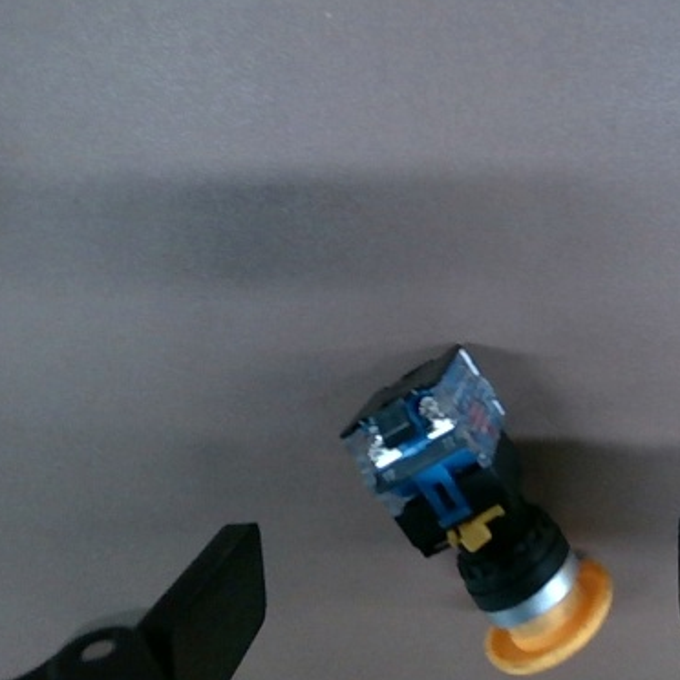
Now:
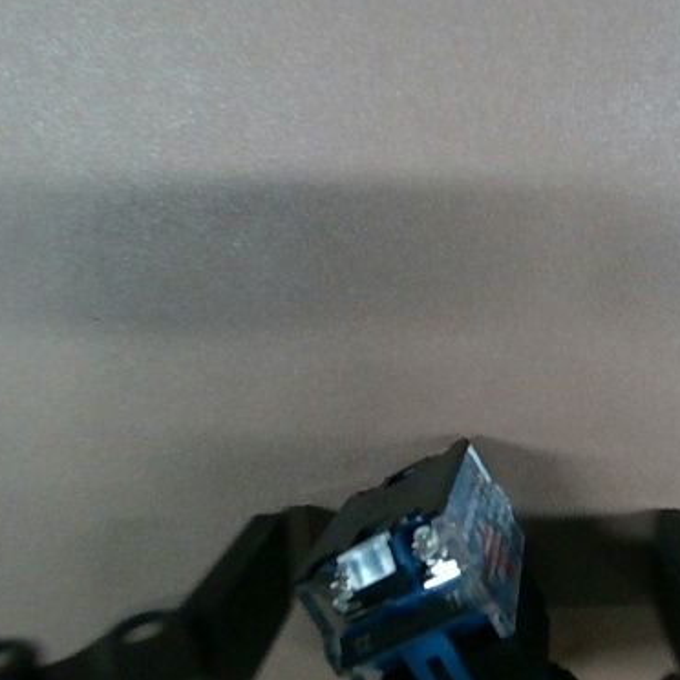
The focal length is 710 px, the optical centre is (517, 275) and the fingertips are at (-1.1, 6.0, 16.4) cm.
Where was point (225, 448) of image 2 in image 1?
[285, 359]
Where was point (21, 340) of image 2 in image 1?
[134, 288]
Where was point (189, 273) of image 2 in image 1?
[252, 233]
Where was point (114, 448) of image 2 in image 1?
[204, 362]
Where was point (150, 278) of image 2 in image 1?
[225, 238]
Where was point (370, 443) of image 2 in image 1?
[390, 351]
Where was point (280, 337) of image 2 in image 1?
[321, 277]
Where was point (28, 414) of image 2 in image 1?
[141, 341]
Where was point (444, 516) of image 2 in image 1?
[439, 387]
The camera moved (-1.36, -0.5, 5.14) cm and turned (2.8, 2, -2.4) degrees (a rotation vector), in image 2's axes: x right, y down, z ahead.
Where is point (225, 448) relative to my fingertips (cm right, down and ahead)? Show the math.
In image 1: (285, 359)
Lens distortion: small
Without the rotation = (285, 359) rotated by (-2.8, -2, 2.4) degrees = (251, 385)
Parallax in y = 385 - 448 = -63 px
Pixels from centre = 385 - 275 = 110 px
Depth = (focal length · move down - pixels from centre · move ahead) / parallax = (710 · (-0.5) - 110 · 5.14) / (-63) = (-355 - 565.4) / (-63) = -920.4 / (-63) = 14.6 cm
Right of the camera = (x - centre x) · depth / focal length = (225 - 517) · 14.6 / 710 = -6.0 cm
Down from the camera = (y - centre y) · depth / focal length = (448 - 275) · 14.6 / 710 = 3.6 cm
From the fingertips = (right, down, depth) - fingertips = (-6.0, 3.6, 14.6) - (-1.1, 6.0, 16.4) = (-4.9, -2.4, -1.8) cm
Between the fingers? no
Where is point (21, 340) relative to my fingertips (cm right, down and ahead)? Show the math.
In image 1: (134, 288)
Lens distortion: small
Without the rotation = (134, 288) rotated by (-2.8, -2, 2.4) degrees = (100, 306)
Parallax in x = 100 - 21 = 79 px
Pixels from centre = 100 - 517 = -417 px
Depth = (focal length · move right - pixels from centre · move ahead) / parallax = (710 · (-1.36) - (-417) · 5.14) / 79 = (-965.6 - (-2143.38)) / 79 = 1177.78 / 79 = 14.9 cm
Right of the camera ≈ -10.6 cm
Down from the camera ≈ 1.4 cm
From the fingertips = (right, down, depth) - fingertips = (-10.6, 1.4, 14.9) - (-1.1, 6.0, 16.4) = (-9.5, -4.6, -1.5) cm
Between the fingers? no
